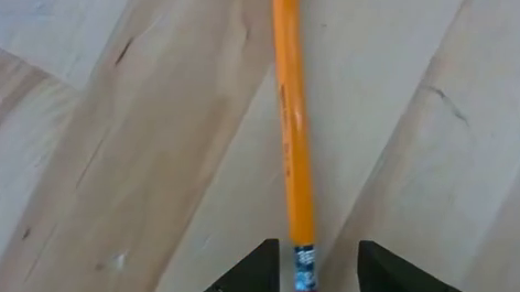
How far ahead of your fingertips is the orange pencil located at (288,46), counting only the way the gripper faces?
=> 0.015 meters
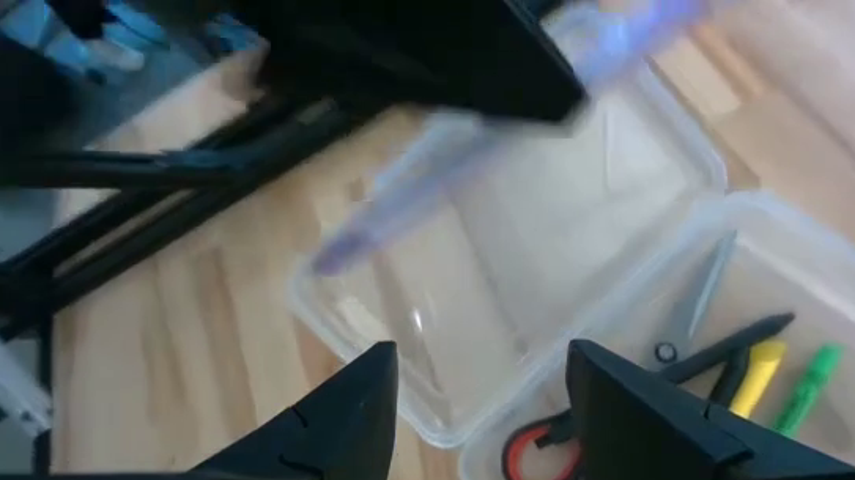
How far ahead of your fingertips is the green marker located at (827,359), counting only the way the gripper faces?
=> 0.121 meters
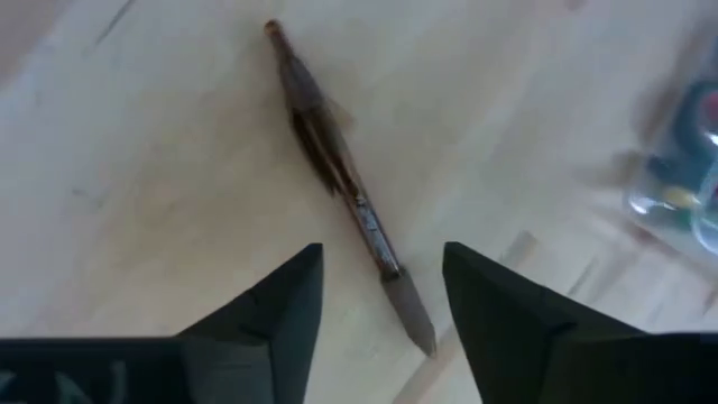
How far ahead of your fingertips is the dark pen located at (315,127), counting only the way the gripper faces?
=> 0.034 meters
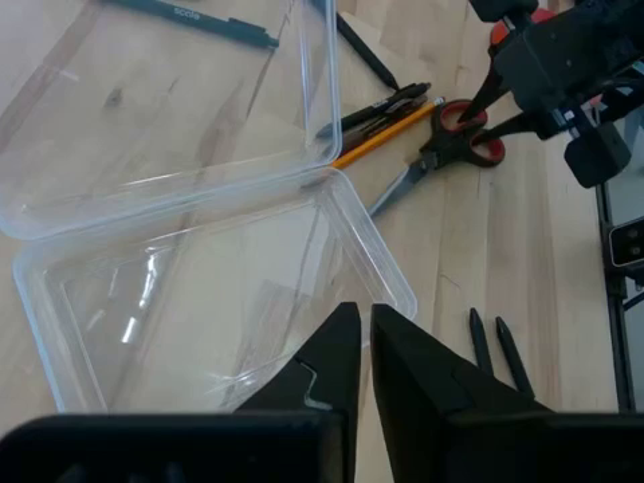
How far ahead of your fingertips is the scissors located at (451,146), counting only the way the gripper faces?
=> 0.289 meters
